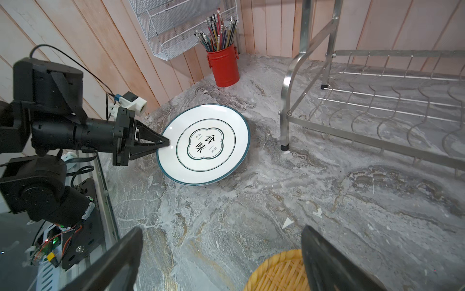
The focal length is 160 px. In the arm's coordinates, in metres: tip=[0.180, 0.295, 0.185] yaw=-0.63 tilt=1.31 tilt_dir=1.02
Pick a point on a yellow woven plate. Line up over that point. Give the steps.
Yellow woven plate: at (276, 274)
Where the gripper would land: (252, 284)
Offset right in the image ≈ 0.030 m
Offset up in the image ≈ 0.008 m
Image right, in the arm's axes = (cos(yaw), sin(yaw)) = (cos(-0.63), sin(-0.63)) = (0.808, -0.589)
Image up, in the arm's axes = (-sin(yaw), cos(yaw)) = (0.589, 0.808)
Move = offset right × image right + offset up × image up = 0.030 × (0.808, -0.589) + 0.008 × (0.589, 0.808) = (0.029, -0.011) m
Goal = tip + move = (0.180, 0.295) + (0.029, -0.011) = (0.209, 0.284) m
Length of the move = √(0.029² + (-0.011)²) = 0.031 m
Lined up to begin with (within 0.02 m)? 0.031 ≥ 0.02, so no
